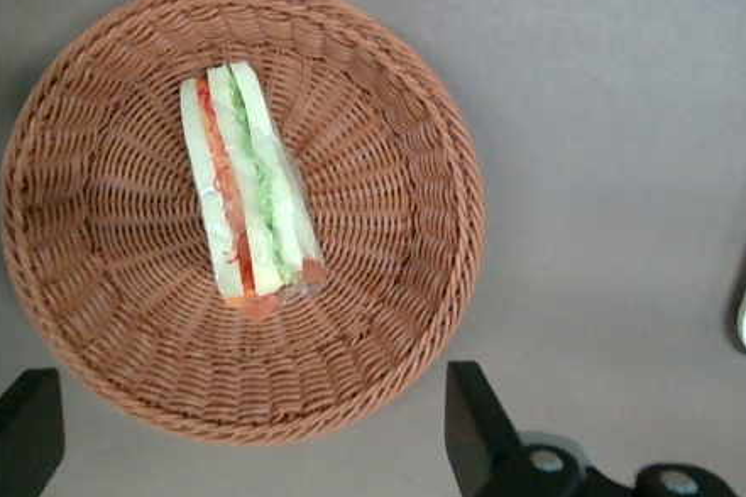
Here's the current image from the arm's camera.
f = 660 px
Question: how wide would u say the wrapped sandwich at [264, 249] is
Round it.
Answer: 5 cm

